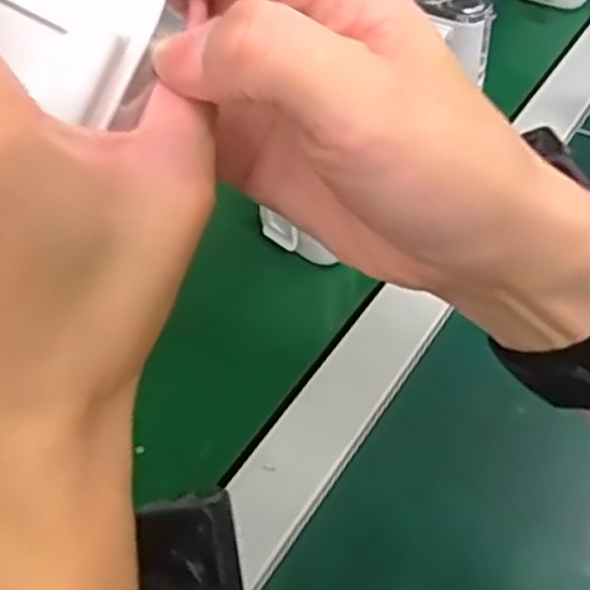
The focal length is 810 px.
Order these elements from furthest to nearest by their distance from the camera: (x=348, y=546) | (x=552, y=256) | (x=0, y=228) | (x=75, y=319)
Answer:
(x=348, y=546), (x=552, y=256), (x=75, y=319), (x=0, y=228)

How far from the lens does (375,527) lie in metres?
0.410

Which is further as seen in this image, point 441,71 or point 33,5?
point 441,71

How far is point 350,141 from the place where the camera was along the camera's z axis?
6.83 inches

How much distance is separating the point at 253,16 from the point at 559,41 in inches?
25.52

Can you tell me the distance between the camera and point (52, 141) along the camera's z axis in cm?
15.8

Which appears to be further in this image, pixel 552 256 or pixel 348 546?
pixel 348 546

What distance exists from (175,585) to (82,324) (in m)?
0.081

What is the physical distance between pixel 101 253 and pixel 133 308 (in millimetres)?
16

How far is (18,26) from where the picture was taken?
165 mm

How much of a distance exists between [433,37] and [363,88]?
0.033 m

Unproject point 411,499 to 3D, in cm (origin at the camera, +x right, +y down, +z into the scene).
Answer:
(5.5, 9.6, 41.6)

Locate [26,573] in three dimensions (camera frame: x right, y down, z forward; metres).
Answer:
(-0.055, 0.056, 0.176)

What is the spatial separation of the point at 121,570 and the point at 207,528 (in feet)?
0.136

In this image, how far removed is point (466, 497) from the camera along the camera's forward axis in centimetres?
41.4

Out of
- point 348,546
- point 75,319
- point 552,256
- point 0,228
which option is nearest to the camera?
point 0,228

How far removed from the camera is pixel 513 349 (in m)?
0.254

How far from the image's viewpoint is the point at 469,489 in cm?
41.5

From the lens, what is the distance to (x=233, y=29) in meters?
0.165

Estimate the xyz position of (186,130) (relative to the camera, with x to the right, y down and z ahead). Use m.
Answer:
(-0.026, -0.039, 0.187)

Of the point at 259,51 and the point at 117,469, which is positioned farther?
the point at 117,469

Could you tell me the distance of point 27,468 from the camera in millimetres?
173

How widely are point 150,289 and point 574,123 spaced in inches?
19.29
